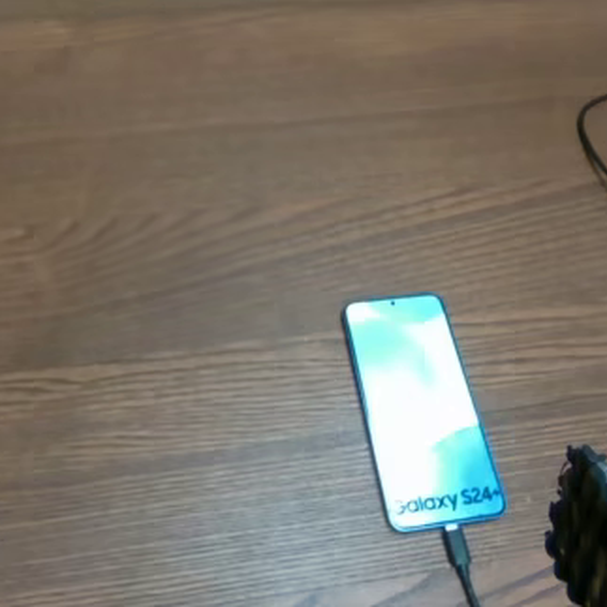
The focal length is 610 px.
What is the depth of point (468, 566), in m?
0.364
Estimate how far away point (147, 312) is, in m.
0.439
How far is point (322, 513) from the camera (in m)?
0.374
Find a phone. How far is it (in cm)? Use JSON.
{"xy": [438, 482], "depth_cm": 38.3}
